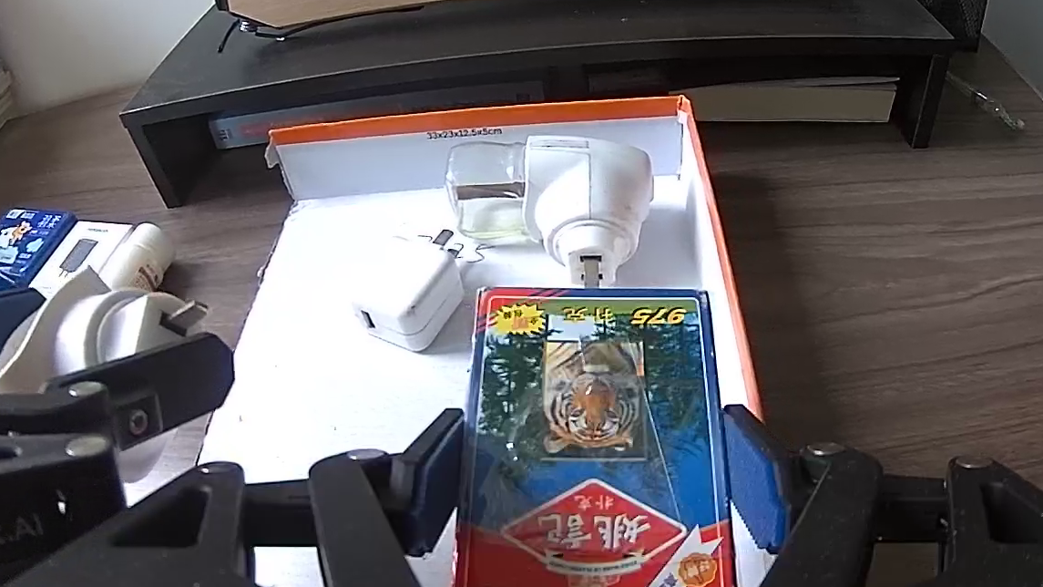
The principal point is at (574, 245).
Estimate the offset from the camera to the small white charger in cm, expressed along x right, y down, z forward.
[-7.3, 1.8, 27.2]

